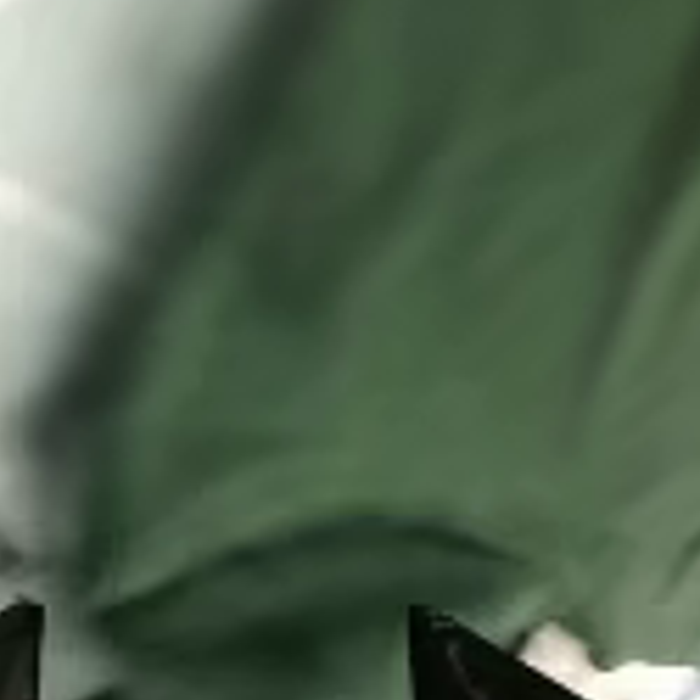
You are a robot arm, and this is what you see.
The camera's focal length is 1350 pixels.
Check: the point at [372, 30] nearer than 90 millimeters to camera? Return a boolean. False
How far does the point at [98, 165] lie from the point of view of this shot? 132 millimeters.
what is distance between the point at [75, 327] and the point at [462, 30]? 57 millimeters.
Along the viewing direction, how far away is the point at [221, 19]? 132 millimeters.
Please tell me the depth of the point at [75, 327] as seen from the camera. 145 millimeters.
